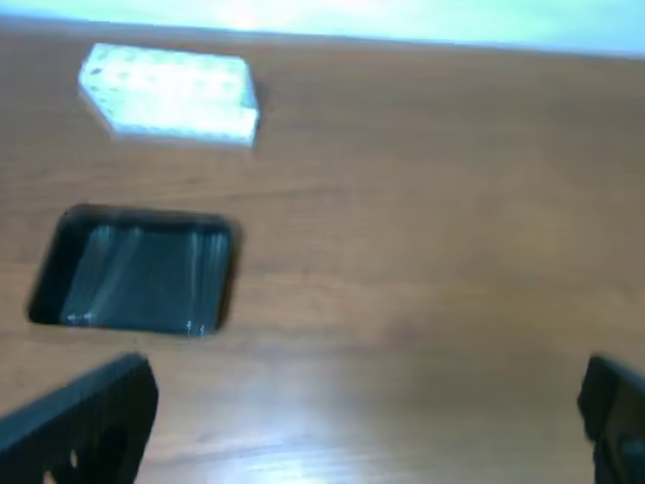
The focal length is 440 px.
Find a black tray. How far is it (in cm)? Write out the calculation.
Position in the image: (140, 264)
Endpoints: (44, 262), (229, 277)
Size in the image = √((229 − 44)² + (277 − 262)²) = 186 px
Physical size ≈ 18.5 cm
Depth = focal length × physical size ÷ size in the image = 440 × 18.5 ÷ 186 = 43.8 cm
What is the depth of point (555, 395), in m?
0.45
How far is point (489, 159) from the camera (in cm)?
57.2
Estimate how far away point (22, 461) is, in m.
0.07
